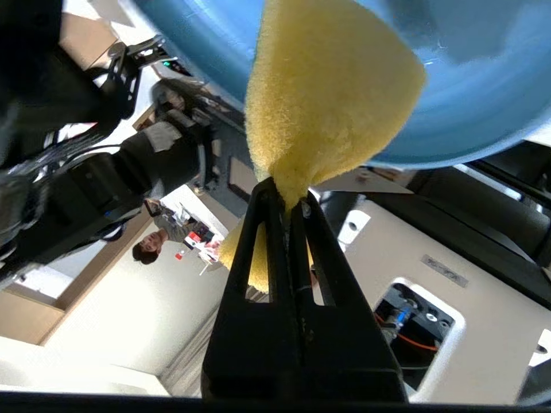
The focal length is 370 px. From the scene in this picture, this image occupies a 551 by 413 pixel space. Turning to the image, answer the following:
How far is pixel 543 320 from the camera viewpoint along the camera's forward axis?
305 millimetres

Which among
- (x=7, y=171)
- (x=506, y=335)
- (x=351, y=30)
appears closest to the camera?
(x=351, y=30)

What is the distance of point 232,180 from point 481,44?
35.7 cm

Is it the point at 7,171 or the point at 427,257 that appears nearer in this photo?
the point at 7,171

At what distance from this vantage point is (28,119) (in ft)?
0.549

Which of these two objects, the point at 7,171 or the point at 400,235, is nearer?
the point at 7,171

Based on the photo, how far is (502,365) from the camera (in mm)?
277

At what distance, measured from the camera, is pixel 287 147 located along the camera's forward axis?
116 mm

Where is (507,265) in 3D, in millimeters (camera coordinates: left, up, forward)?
(-199, -51, 332)

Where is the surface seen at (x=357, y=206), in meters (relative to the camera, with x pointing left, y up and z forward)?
(-0.079, 0.000, 0.365)

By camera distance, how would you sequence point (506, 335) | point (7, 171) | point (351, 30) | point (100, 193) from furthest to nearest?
point (100, 193), point (506, 335), point (7, 171), point (351, 30)

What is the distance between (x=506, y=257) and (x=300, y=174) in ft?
0.990

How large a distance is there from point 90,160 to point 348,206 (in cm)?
27.3

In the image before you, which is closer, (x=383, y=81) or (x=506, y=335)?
(x=383, y=81)

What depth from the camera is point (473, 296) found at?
311mm

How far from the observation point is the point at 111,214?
1.249 feet

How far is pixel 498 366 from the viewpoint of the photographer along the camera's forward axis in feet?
0.907

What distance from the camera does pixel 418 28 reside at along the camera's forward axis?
0.156 meters

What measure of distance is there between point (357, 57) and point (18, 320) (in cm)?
359.4

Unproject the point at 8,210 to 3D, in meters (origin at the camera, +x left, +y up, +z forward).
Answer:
(0.161, -0.002, 0.209)

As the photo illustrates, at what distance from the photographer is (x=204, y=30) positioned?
0.233 m

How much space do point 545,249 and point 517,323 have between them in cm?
12.2

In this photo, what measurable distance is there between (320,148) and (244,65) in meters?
0.147
